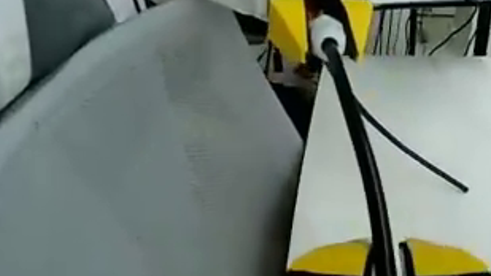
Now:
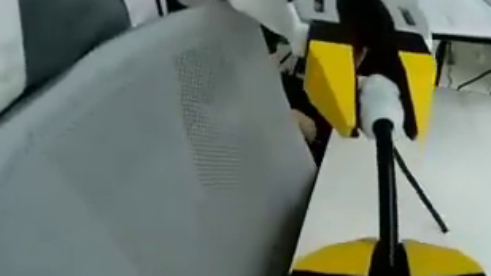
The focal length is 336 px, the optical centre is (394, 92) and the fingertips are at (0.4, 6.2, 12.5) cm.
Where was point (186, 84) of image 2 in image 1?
[173, 71]
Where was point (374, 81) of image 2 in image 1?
[320, 19]
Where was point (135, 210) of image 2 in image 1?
[136, 193]
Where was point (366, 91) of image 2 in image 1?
[314, 27]
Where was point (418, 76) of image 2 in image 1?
[357, 15]
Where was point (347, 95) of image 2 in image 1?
[300, 32]
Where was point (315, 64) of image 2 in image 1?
[274, 12]
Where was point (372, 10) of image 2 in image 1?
out of view
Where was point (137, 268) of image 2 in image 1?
[141, 252]
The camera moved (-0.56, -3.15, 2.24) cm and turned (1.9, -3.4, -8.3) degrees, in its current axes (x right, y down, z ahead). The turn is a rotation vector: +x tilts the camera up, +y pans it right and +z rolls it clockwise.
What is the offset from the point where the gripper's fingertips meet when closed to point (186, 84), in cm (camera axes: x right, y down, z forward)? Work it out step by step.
Same point in image 1: (173, 71)
Lens distortion: too large to triangulate
Estimated depth ~ 25.1 cm
Right of the camera ~ -18.0 cm
Down from the camera ~ -0.6 cm
From the fingertips = (right, down, depth) - fingertips = (-18.0, -0.6, 25.1) - (0.4, 6.2, 12.5) = (-18.4, -6.8, 12.6) cm
Between the fingers? no
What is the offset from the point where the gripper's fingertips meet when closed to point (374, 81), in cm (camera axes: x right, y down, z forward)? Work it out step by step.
Same point in image 1: (320, 19)
Lens distortion: small
Without the rotation = (320, 19) rotated by (-1.9, 3.4, 8.3) degrees = (351, 23)
Disparity in y = 23 - 81 = -58 px
Pixels from centre = 23 - 92 = -69 px
Depth = (focal length * move down - pixels from centre * move ahead) / disparity = (336 * (-3.15) - (-69) * 2.24) / (-58) = (-1058.4 - (-154.56)) / (-58) = -903.84 / (-58) = 15.6 cm
Right of the camera = (x - centre x) * depth / focal length = (374 - 394) * 15.6 / 336 = -0.9 cm
Down from the camera = (y - centre y) * depth / focal length = (81 - 92) * 15.6 / 336 = -0.5 cm
From the fingertips = (right, down, depth) - fingertips = (-0.9, -0.5, 15.6) - (0.4, 6.2, 12.5) = (-1.3, -6.7, 3.1) cm
Between the fingers? no
